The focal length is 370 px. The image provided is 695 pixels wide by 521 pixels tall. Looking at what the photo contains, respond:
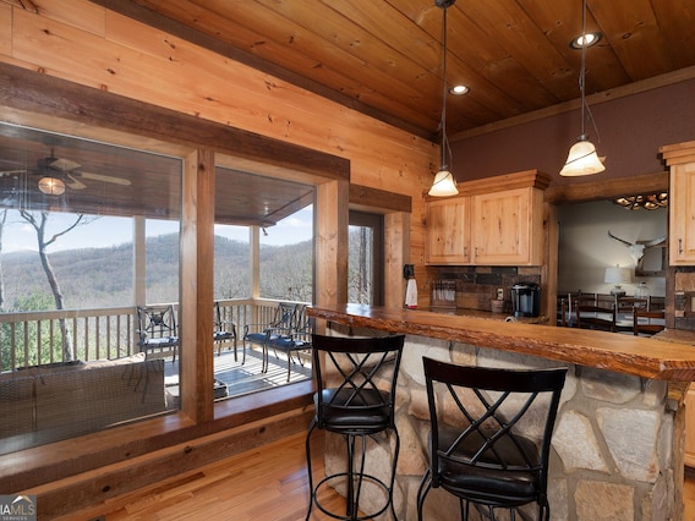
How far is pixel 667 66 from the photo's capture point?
9.82 ft

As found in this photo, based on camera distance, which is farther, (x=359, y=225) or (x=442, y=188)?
(x=359, y=225)

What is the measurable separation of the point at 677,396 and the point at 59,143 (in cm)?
321

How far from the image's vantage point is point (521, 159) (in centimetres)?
400

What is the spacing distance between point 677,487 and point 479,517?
768mm

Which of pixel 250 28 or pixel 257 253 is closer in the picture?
pixel 250 28

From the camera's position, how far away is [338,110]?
11.5 feet

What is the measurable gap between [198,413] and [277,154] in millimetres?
2010

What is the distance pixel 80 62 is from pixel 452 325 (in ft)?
8.26

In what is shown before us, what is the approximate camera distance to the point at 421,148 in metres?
4.37

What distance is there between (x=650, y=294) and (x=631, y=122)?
5303 millimetres

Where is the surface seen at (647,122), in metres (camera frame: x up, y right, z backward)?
(1.19, 2.59, -3.21)

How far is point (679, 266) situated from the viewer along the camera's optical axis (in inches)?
114

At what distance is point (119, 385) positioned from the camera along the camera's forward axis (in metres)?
2.47

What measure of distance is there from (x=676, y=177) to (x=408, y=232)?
7.57 feet

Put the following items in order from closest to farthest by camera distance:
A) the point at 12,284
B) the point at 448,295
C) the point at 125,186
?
the point at 12,284 → the point at 125,186 → the point at 448,295

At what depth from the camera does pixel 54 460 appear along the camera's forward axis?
2.10 m

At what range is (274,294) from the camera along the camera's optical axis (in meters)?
3.68

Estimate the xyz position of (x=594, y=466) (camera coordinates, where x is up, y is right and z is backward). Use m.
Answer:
(-0.75, 0.90, -1.36)

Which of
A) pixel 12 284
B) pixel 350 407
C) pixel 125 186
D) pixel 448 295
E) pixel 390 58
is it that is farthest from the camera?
pixel 448 295

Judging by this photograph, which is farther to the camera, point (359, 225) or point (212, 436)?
point (359, 225)

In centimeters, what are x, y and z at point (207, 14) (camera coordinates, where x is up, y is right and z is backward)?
(161, -91, -245)

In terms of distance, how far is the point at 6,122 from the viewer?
2.08 m
